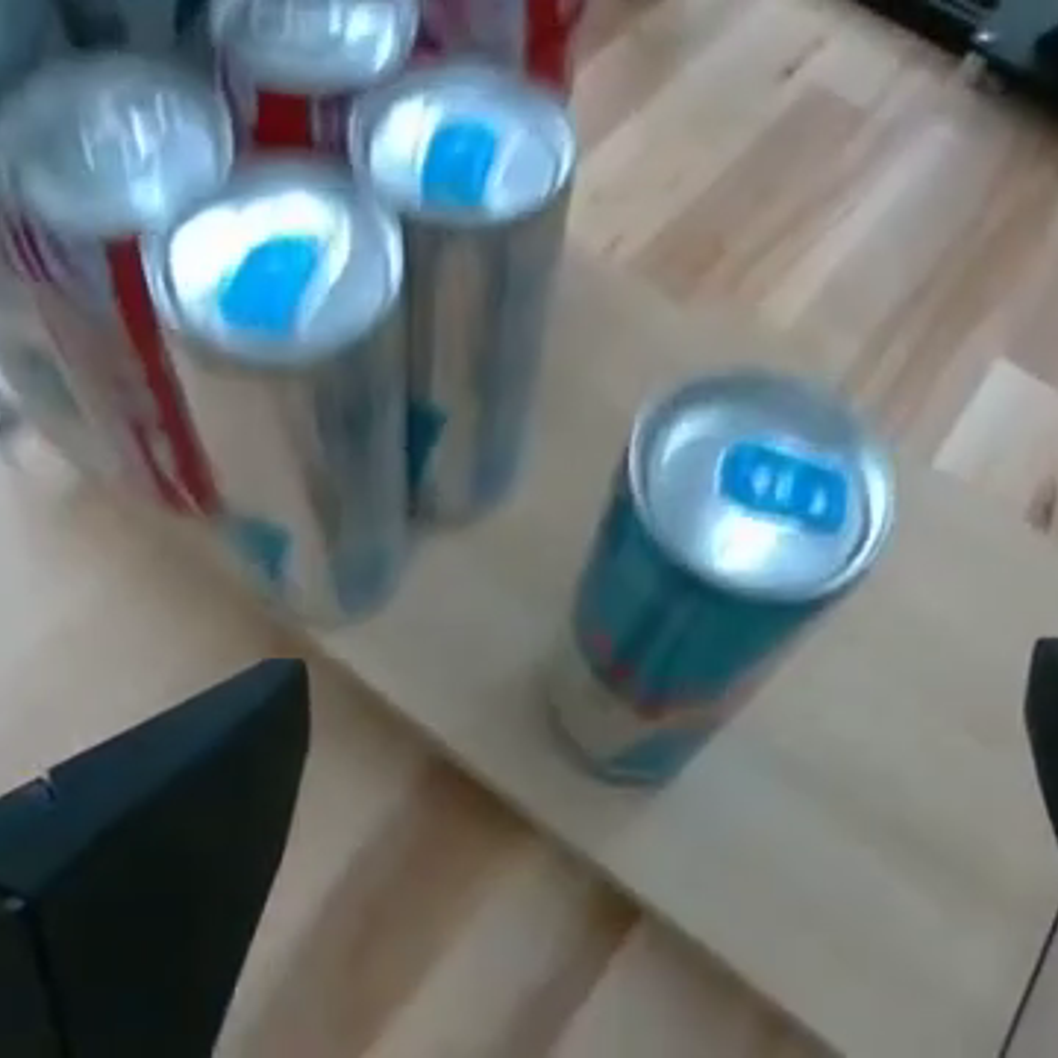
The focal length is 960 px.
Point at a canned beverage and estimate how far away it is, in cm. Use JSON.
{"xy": [747, 524], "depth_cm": 18.0}
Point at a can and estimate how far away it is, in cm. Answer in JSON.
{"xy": [465, 151], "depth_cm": 22.1}
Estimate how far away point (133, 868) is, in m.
0.069
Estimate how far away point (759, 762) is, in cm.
29.9
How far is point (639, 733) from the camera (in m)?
0.245
